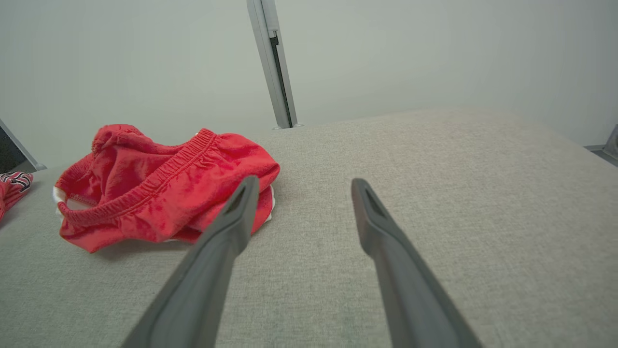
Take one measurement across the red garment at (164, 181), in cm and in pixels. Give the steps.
Actual size: about 20.3 cm
Endpoints: (65, 192), (279, 170)
Apparent size = sqrt((279 - 65)^2 + (192 - 170)^2) = 215 px
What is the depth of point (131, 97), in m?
0.707
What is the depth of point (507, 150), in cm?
27.6
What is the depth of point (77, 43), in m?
0.624
